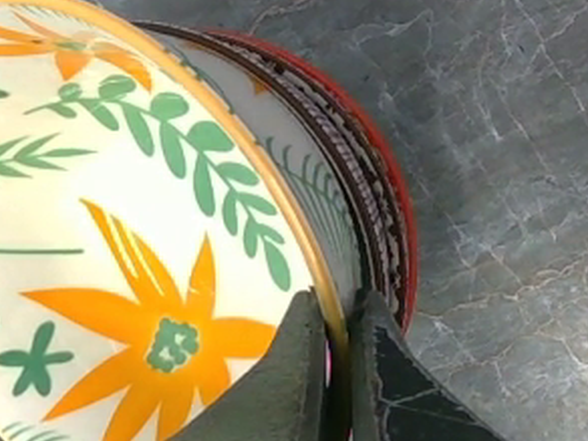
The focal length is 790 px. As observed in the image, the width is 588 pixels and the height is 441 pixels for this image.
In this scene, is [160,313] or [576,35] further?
[576,35]

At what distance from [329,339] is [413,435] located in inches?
1.44

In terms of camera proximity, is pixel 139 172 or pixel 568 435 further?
pixel 568 435

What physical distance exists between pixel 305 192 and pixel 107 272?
0.302 feet

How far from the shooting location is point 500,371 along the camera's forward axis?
251 mm

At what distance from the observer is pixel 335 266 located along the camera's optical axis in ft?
0.433

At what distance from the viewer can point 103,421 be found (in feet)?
0.649

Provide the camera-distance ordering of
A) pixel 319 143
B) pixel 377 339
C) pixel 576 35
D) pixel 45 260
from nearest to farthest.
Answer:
pixel 377 339 < pixel 319 143 < pixel 45 260 < pixel 576 35

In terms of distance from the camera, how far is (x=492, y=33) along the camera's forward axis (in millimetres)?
238

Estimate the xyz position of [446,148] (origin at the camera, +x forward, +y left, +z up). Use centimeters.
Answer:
(24.5, -4.8, 2.3)

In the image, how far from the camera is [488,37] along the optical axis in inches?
9.37

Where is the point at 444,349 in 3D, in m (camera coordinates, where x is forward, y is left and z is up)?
(0.254, -0.049, -0.042)

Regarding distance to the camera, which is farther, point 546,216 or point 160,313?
point 546,216

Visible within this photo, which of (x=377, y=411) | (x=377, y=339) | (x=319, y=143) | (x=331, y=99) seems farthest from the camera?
(x=331, y=99)

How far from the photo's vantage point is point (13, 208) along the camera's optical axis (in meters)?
0.197

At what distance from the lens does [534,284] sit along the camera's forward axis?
245mm

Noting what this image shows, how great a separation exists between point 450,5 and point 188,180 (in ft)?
0.345

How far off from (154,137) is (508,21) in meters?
0.117

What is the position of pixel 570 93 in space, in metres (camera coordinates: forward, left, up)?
(0.235, -0.085, 0.039)

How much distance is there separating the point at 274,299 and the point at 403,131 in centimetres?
8.5

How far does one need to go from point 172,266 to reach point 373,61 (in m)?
0.094

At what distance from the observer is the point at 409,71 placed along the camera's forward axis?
24.5cm

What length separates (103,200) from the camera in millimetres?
202
